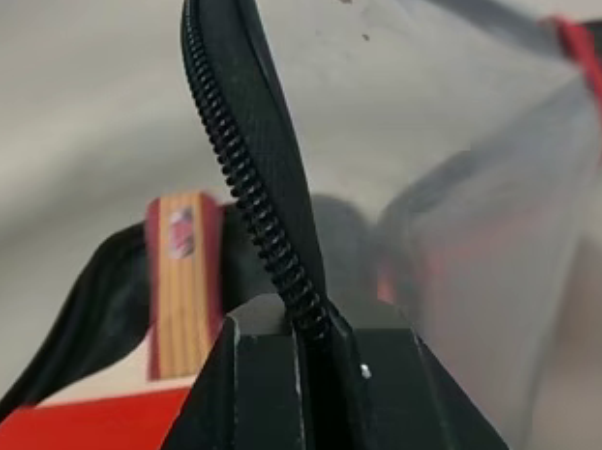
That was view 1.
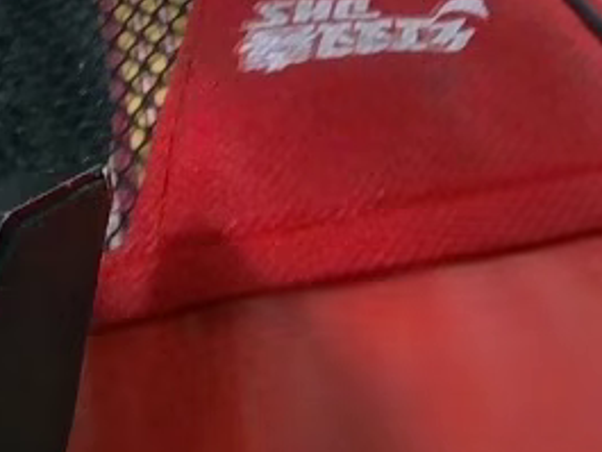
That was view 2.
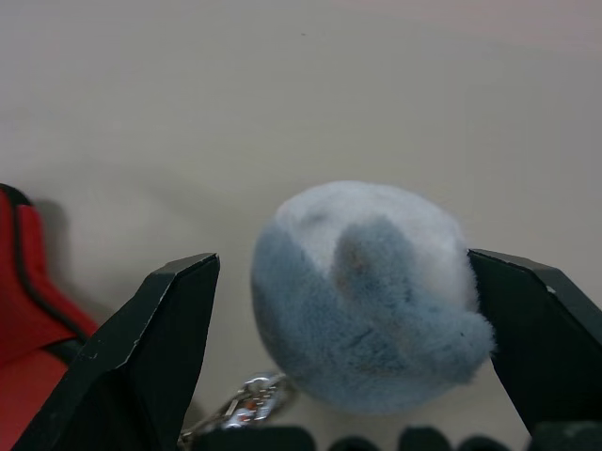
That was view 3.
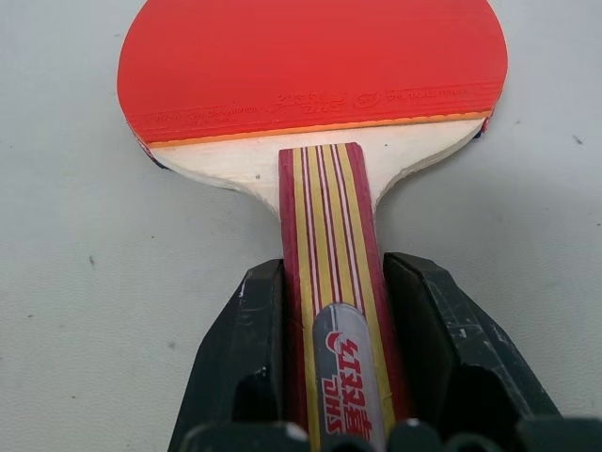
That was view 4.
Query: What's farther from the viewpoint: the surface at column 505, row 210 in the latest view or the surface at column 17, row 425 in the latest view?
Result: The surface at column 505, row 210 in the latest view.
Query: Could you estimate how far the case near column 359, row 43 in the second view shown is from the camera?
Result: Roughly 13.0 centimeters.
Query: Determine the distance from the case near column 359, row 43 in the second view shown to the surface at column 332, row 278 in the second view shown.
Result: Roughly 3.7 centimeters.
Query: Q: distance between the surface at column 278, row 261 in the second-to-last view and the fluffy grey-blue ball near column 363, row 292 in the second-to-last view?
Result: Roughly 2.5 centimeters.
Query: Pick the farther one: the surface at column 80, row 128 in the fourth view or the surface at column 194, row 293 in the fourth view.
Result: The surface at column 80, row 128 in the fourth view.
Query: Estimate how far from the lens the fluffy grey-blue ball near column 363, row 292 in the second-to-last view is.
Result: Roughly 7.4 centimeters.
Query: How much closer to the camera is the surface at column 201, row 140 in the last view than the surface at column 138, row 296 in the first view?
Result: 14.0 centimeters.
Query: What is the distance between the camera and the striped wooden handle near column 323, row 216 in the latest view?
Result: Roughly 10.6 centimeters.
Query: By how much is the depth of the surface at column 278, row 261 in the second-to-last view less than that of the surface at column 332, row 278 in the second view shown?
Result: 2.1 centimeters.
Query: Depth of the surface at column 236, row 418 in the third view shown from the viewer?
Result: Roughly 12.7 centimeters.
